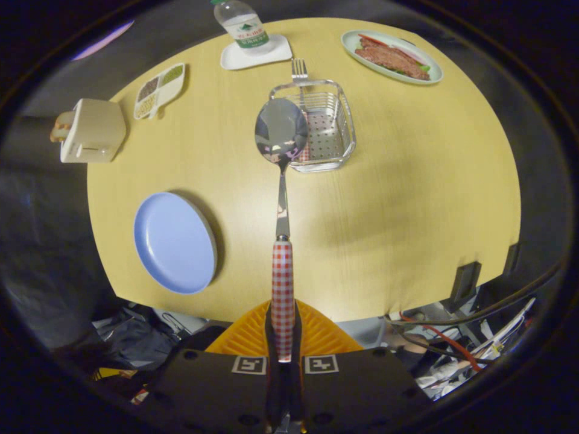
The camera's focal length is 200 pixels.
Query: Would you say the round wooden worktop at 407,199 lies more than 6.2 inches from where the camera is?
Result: yes
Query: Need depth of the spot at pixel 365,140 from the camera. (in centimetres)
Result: 22.7 centimetres
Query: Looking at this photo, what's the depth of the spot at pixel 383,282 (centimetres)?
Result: 23.9 centimetres
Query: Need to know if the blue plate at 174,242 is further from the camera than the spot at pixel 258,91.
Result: yes
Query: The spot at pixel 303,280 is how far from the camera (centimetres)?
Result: 26.2 centimetres
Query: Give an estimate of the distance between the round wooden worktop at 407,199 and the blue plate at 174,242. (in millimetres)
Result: 366 millimetres
